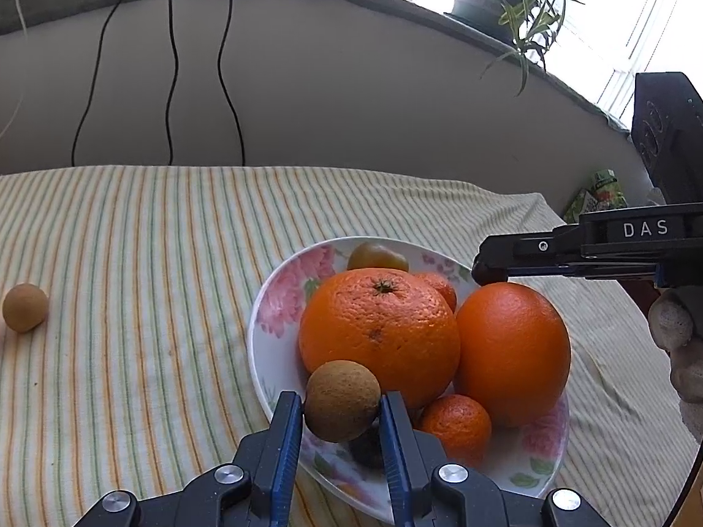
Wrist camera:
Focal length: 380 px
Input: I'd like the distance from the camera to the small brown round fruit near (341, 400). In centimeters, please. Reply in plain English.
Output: The camera is separated from the small brown round fruit near (341, 400) by 11.2 centimeters.
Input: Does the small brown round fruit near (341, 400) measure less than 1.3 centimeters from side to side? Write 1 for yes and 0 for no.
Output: 0
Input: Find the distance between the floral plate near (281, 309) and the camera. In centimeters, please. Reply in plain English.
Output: In this image, the depth of the floral plate near (281, 309) is roughly 18.1 centimeters.
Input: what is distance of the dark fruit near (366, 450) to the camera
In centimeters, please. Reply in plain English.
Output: Looking through the camera, the dark fruit near (366, 450) is about 14.0 centimeters away.
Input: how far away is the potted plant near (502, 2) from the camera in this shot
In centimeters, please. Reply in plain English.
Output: The z-distance from the camera to the potted plant near (502, 2) is 33.8 centimeters.
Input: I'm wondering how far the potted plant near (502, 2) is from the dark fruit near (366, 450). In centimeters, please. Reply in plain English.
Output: The estimated distance from the potted plant near (502, 2) to the dark fruit near (366, 450) is 53.5 centimeters.
